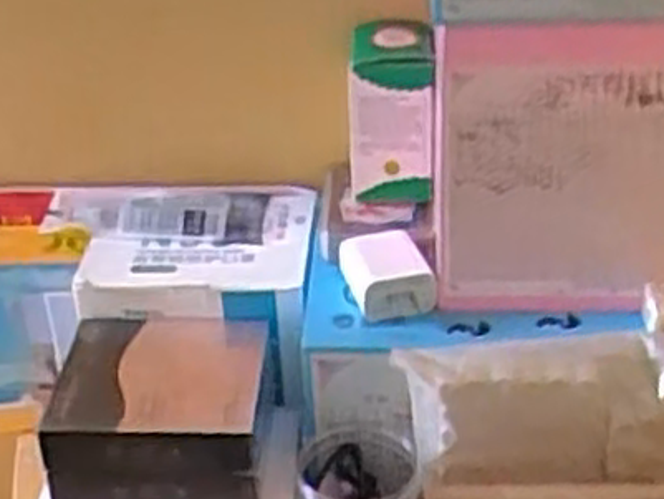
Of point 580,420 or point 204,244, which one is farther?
point 204,244

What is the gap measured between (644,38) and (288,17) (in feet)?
0.74

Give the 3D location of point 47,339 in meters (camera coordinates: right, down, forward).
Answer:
(-0.206, 0.065, 0.842)

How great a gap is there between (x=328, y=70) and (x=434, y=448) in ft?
0.88

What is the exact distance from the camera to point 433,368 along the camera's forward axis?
2.072ft

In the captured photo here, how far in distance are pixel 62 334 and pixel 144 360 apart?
151mm

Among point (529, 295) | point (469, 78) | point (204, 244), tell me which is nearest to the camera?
point (469, 78)

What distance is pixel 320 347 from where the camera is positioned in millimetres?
652

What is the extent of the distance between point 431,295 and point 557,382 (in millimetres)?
86

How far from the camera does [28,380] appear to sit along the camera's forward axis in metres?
0.86

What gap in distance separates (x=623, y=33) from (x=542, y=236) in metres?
0.12

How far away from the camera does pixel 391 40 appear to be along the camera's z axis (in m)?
0.71

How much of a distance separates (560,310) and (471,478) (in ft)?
0.35

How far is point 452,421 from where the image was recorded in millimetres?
627

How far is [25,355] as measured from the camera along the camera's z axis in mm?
847

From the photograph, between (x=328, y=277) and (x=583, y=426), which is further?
(x=328, y=277)

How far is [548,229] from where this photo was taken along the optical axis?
0.64m

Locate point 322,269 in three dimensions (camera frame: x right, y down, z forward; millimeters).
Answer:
(-6, 12, 702)

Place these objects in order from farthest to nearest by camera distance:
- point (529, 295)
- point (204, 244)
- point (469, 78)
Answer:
point (204, 244) > point (529, 295) > point (469, 78)

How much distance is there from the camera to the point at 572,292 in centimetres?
65.3

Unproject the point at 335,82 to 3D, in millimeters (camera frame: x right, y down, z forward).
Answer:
(2, -113, 786)

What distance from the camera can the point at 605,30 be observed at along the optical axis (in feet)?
1.89

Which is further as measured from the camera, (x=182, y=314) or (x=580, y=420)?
(x=182, y=314)
